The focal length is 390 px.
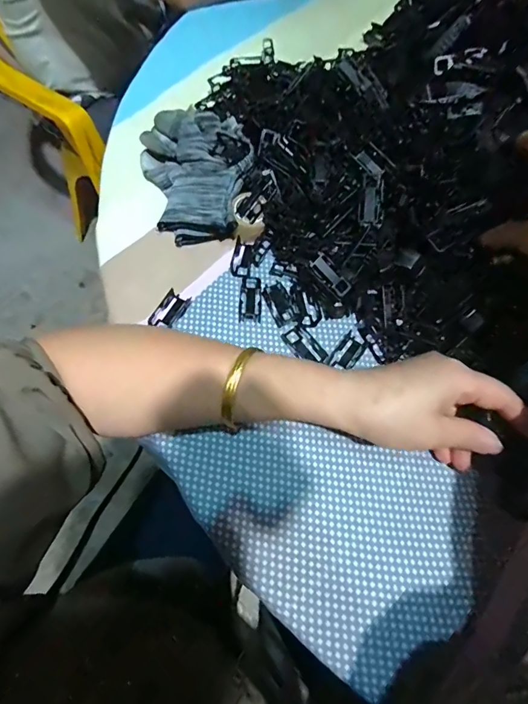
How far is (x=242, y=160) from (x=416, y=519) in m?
0.329

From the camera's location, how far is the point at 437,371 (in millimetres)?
240

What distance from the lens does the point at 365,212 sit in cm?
32.4

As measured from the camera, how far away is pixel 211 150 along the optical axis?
37.4 centimetres

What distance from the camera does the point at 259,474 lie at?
0.284 meters

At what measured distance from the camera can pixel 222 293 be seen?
34.3 cm

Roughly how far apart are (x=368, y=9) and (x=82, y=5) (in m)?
0.519

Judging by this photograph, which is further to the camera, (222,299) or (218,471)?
(222,299)

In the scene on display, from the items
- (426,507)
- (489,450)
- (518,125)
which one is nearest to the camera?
(489,450)

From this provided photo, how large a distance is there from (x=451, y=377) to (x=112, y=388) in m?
0.215

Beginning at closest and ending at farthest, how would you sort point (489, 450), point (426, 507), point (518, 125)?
point (489, 450)
point (426, 507)
point (518, 125)

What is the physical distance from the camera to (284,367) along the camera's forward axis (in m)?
0.255

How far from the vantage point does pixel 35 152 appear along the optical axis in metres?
1.764

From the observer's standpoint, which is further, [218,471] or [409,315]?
[409,315]

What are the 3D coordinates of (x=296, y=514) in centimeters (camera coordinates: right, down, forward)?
(2.3, 11.3, 27.3)

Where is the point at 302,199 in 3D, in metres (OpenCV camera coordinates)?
(0.034, -0.134, 0.344)

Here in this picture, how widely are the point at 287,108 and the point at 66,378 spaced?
311 millimetres

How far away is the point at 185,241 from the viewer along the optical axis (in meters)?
0.361

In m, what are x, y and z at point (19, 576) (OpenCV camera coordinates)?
(-0.143, 0.131, 0.230)

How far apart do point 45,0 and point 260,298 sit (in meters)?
0.789

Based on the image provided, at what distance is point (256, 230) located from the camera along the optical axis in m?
0.354

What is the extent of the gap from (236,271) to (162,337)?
0.115 meters
